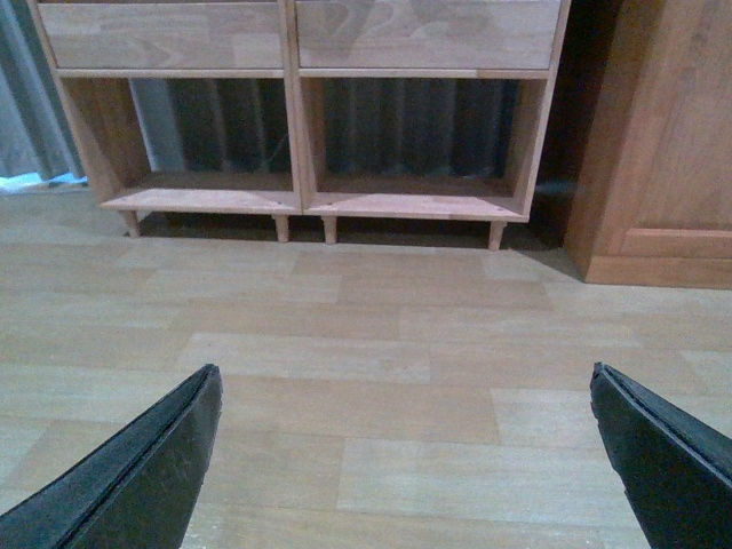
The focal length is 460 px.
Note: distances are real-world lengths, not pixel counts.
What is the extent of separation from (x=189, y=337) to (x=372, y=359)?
376mm

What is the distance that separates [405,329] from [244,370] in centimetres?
33.1

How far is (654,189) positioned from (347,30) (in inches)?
29.00

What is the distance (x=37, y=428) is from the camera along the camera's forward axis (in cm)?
72.5

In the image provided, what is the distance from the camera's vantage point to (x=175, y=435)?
0.08 meters

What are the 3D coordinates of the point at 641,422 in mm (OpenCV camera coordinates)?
(51, 26, 83)

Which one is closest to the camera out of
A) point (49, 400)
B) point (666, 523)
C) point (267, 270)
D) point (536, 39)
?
point (666, 523)

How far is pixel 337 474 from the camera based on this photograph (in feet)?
2.19

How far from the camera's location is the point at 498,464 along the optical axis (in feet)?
2.23

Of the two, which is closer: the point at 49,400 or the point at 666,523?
the point at 666,523

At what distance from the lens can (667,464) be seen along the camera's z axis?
7.8 cm

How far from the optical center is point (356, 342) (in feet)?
3.00

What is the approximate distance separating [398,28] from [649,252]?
746 mm

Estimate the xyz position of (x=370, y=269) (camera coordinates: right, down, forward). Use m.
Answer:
(0.009, -0.027, 1.141)

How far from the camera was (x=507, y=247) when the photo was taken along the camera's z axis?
1.22 metres

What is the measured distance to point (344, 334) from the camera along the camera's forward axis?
36.83 inches

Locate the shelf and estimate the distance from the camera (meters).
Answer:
(303,200), 1.222 meters

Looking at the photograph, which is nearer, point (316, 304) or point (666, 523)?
point (666, 523)
